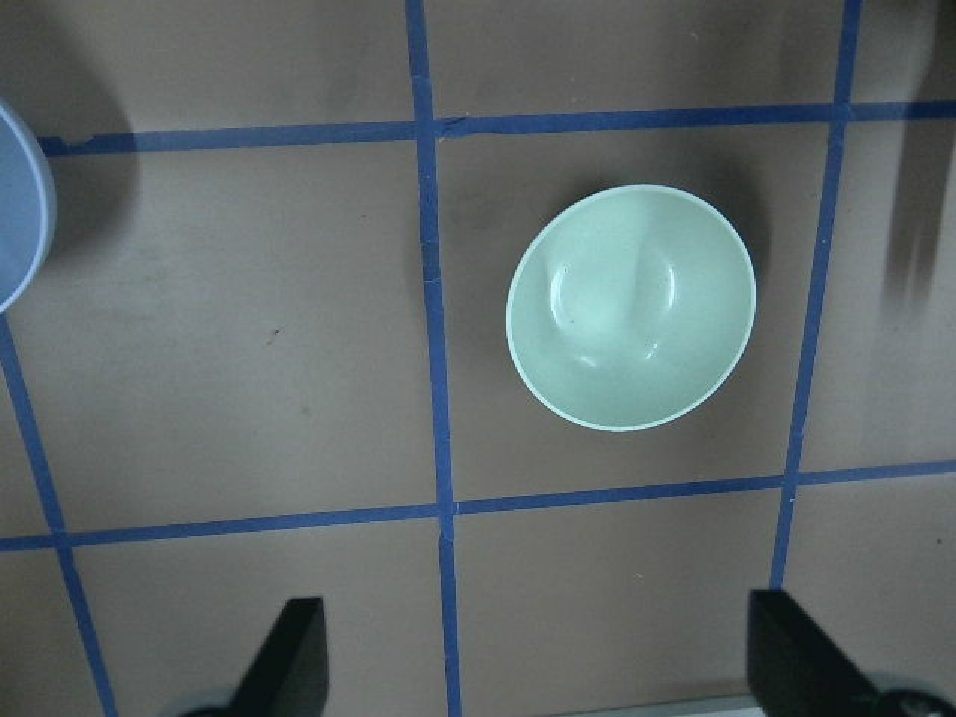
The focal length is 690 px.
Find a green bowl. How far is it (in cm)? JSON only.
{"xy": [632, 298], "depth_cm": 41.3}
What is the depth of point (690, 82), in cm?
38.1
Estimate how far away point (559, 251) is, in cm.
39.7
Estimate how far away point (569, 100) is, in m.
0.379
